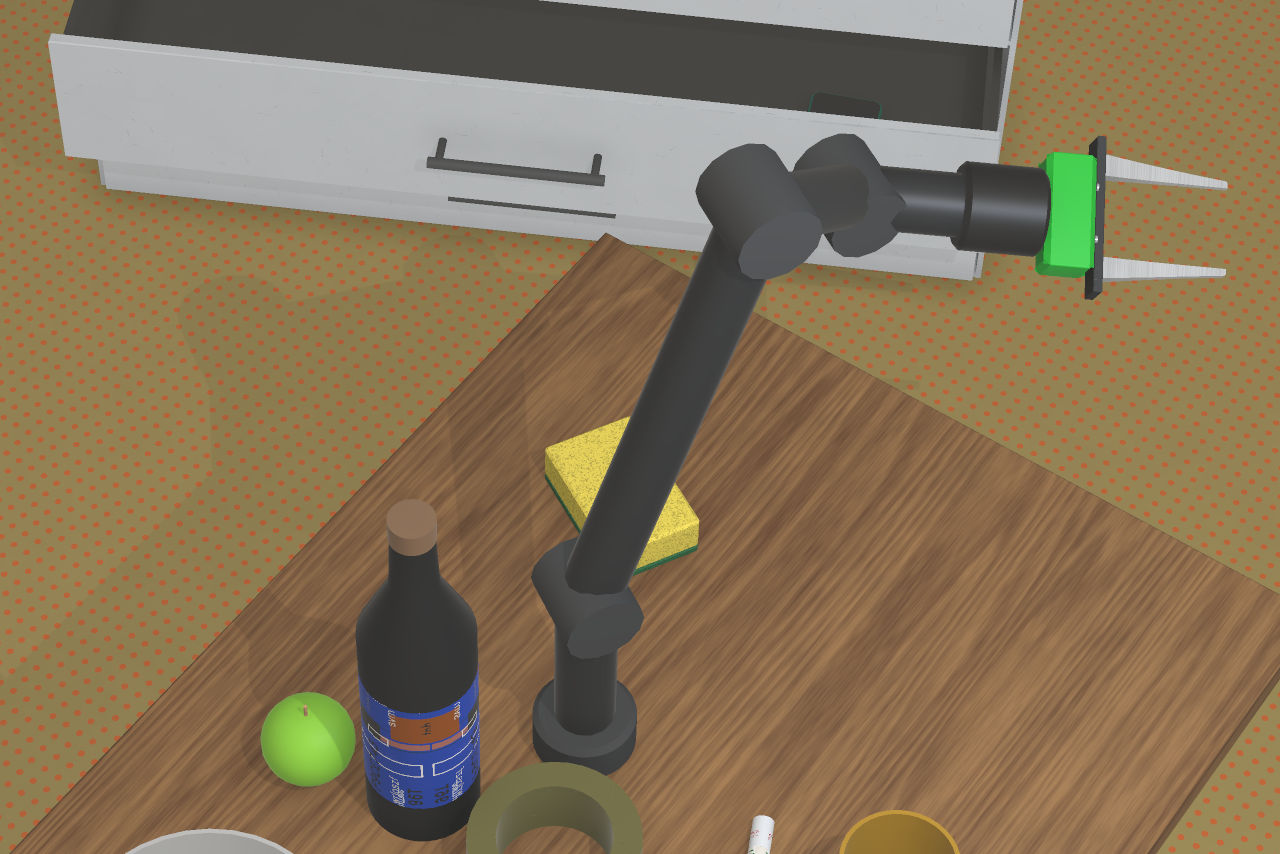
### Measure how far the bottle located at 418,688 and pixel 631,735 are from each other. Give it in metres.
0.21 m.

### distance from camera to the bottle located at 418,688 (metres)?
2.13 m.

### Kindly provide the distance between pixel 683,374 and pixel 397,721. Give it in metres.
0.31 m.

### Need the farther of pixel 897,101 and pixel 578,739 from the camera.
Pixel 897,101.

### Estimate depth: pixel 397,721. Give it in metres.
2.16 m.

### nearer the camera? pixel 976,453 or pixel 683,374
Pixel 683,374.

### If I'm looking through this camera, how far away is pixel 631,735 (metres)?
2.29 m.

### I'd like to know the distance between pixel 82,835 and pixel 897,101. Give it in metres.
1.42 m.

